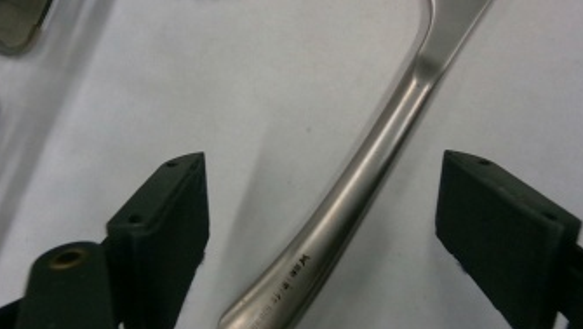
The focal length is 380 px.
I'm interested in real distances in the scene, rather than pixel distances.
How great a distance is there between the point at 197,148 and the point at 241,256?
4.0 cm

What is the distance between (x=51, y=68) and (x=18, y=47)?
1.3 centimetres

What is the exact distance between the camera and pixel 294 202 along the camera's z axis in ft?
0.42

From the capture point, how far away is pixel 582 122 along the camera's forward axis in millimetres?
124

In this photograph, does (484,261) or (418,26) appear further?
(418,26)

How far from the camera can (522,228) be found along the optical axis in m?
0.07

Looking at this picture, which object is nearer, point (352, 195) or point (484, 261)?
point (484, 261)

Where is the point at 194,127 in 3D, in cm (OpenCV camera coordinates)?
(-3.5, -1.3, 13.5)

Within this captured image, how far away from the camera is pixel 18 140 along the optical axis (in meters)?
0.14

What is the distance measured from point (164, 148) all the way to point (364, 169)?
0.07 m

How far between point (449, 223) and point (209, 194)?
0.255ft

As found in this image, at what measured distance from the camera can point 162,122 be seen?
136 millimetres

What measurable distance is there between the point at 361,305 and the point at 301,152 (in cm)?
5.4

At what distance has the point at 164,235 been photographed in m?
0.07

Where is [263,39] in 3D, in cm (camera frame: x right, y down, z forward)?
(-1.0, -4.6, 13.6)

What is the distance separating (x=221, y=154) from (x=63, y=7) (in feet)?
0.28

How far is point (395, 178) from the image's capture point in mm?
128

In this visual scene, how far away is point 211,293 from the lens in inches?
5.06

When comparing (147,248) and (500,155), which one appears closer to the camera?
(147,248)

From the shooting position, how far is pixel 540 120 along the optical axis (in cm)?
12.6

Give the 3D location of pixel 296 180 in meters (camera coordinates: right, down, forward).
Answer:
(0.002, 0.005, 0.130)
